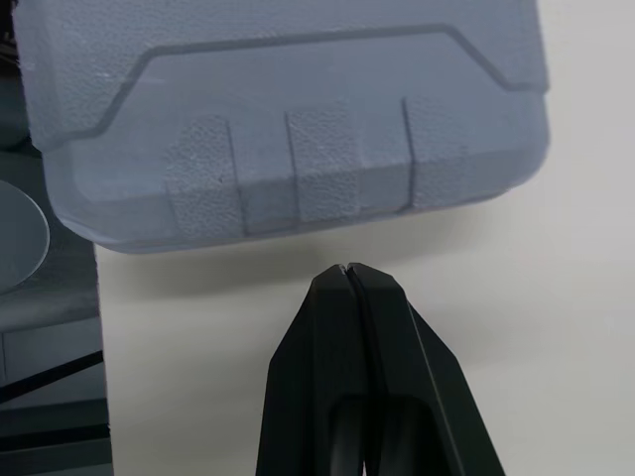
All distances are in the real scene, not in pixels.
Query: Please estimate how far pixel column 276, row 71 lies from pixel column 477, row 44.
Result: 0.043 m
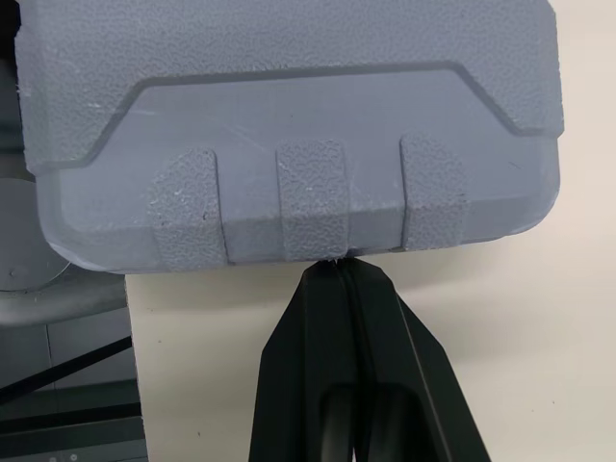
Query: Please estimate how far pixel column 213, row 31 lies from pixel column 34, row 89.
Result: 0.037 m
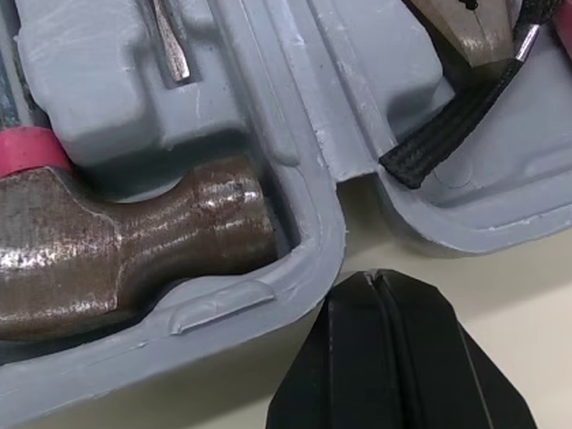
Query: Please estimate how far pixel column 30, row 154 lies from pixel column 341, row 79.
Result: 0.052 m
